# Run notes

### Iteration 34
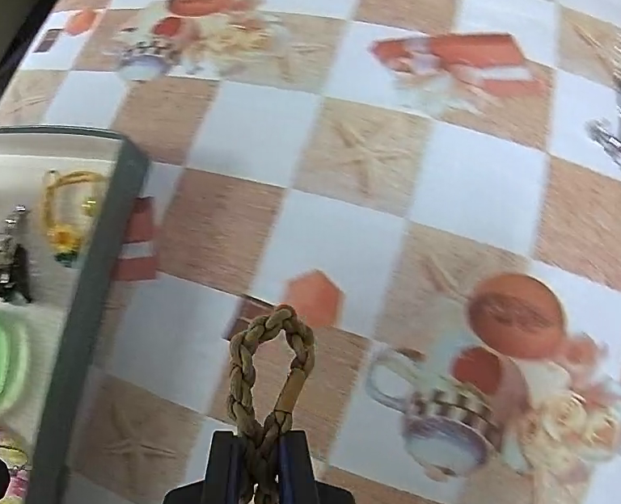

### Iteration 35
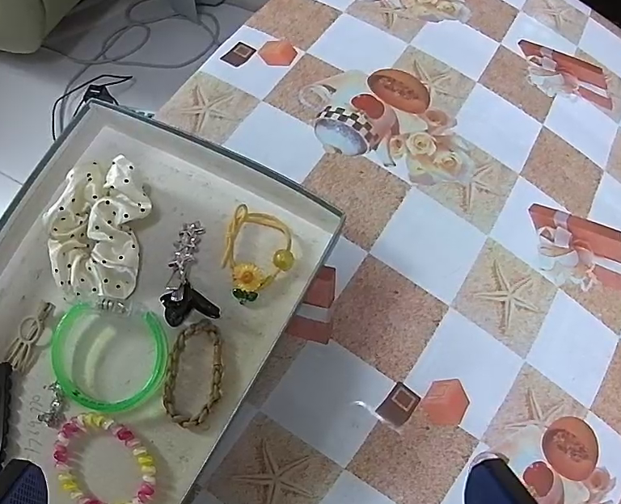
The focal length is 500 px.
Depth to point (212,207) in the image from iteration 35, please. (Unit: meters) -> Point (212,207) in the image from iteration 35 lies at roughly 0.344 m from the camera.
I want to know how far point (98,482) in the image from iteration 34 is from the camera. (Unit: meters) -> Looking through the camera, point (98,482) in the image from iteration 34 is about 0.238 m away.
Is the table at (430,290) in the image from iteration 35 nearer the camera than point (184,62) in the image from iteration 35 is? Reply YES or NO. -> YES
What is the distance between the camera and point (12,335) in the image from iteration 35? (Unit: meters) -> From where the picture was taken, point (12,335) in the image from iteration 35 is about 0.305 m away.
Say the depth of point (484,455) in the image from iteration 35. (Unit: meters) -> The distance from the camera to point (484,455) in the image from iteration 35 comes out to 0.296 m.
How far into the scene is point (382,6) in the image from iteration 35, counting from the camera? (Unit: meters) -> The image puts point (382,6) in the image from iteration 35 at a depth of 0.425 m.
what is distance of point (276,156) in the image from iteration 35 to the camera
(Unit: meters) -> As far as I can tell, point (276,156) in the image from iteration 35 is 0.364 m from the camera.
